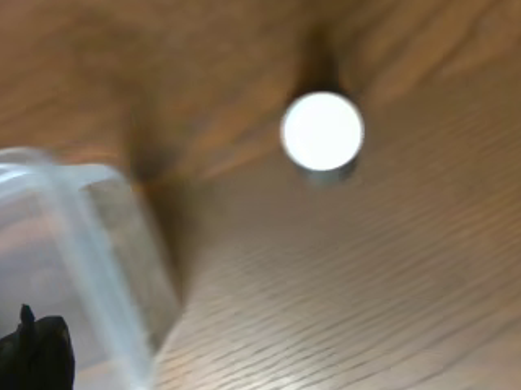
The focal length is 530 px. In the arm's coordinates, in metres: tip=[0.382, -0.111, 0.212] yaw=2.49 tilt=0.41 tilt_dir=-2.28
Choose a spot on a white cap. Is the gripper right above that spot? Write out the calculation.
White cap: at (323, 124)
Going straight down, the gripper lands at: (325, 222)
Gap right in the picture ≈ -0.002 m
Gap up in the picture ≈ 0.050 m
Picture right, in the arm's axes = (cos(yaw), sin(yaw)) = (cos(2.49), sin(2.49)) = (-0.795, 0.606)
Picture up, in the arm's axes = (-sin(yaw), cos(yaw)) = (-0.606, -0.795)
Move = gap right · picture right + gap up · picture up = -0.002 · (-0.795, 0.606) + 0.050 · (-0.606, -0.795) = (-0.029, -0.041) m
New position = tip + move = (0.382, -0.111) + (-0.029, -0.041) = (0.353, -0.152) m
Distance to move = √((-0.029)² + (-0.041)²) = 0.050 m
Lined up (within 0.02 m)? 0.050 ≥ 0.02, so no
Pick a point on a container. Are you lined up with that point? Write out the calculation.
Container: at (4, 210)
Going straight down, the gripper lands at: (325, 222)
Gap right in the picture ≈ -0.189 m
Gap up in the picture ≈ 0.005 m
Picture right, in the arm's axes = (cos(yaw), sin(yaw)) = (cos(2.49), sin(2.49)) = (-0.795, 0.606)
Picture up, in the arm's axes = (-sin(yaw), cos(yaw)) = (-0.606, -0.795)
Move = gap right · picture right + gap up · picture up = -0.189 · (-0.795, 0.606) + 0.005 · (-0.606, -0.795) = (0.147, -0.119) m
New position = tip + move = (0.382, -0.111) + (0.147, -0.119) = (0.529, -0.230) m
Distance to move = √(0.147² + (-0.119)²) = 0.189 m
Lined up (within 0.02 m)? 0.189 ≥ 0.02, so no
